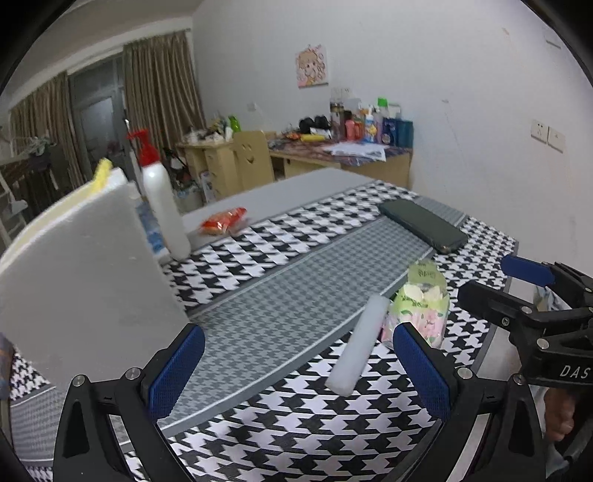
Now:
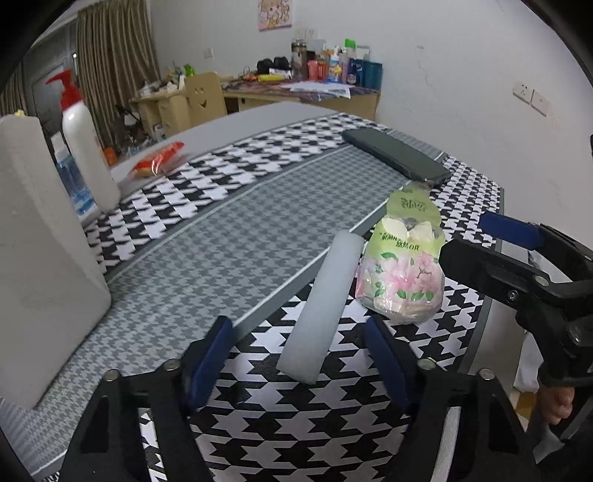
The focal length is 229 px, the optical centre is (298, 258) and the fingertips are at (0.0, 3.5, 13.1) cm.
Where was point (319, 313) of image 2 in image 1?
[356, 350]
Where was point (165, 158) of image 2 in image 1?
[231, 222]
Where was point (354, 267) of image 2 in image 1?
[382, 320]
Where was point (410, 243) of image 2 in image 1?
[422, 302]
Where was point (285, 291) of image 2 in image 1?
[333, 335]
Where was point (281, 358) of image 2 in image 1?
[328, 379]
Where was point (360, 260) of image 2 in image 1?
[386, 316]
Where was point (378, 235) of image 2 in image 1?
[400, 298]
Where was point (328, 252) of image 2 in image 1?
[364, 310]
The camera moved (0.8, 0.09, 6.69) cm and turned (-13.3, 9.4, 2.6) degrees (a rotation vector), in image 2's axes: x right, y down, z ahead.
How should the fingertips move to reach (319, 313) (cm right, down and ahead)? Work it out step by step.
Match in image 1: (356, 350)
Lens distortion: too large to triangulate
Depth ~ 12.6 cm
Right of the camera = (x - centre x) * depth / focal length = (319 - 298) * 12.6 / 229 = 1.2 cm
Down from the camera = (y - centre y) * depth / focal length = (313 - 258) * 12.6 / 229 = 3.0 cm
From the fingertips = (right, down, depth) - fingertips = (1.2, 3.0, 12.6) - (0.0, 3.5, 13.1) = (1.2, -0.5, -0.5) cm
Between the fingers? yes
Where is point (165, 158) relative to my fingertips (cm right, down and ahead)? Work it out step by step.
Match in image 1: (231, 222)
Lens distortion: too large to triangulate
Depth ~ 24.1 cm
Right of the camera ~ -17.4 cm
Down from the camera ~ -13.0 cm
From the fingertips = (right, down, depth) - fingertips = (-17.4, -13.0, 24.1) - (0.0, 3.5, 13.1) = (-17.4, -16.5, 11.0) cm
Between the fingers? no
